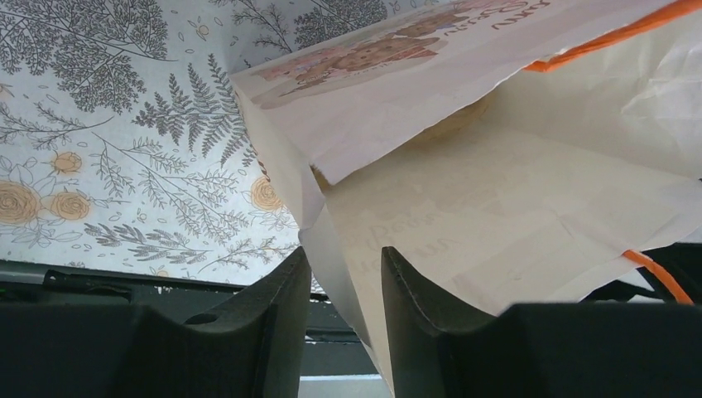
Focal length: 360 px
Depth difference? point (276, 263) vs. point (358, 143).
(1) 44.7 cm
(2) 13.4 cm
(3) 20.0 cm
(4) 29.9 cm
4

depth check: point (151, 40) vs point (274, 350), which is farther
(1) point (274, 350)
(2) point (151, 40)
2

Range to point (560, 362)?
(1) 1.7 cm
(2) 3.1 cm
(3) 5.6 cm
2

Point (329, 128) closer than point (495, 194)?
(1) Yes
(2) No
1

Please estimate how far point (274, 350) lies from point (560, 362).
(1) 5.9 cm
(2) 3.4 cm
1

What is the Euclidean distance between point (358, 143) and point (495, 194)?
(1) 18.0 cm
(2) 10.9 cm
1

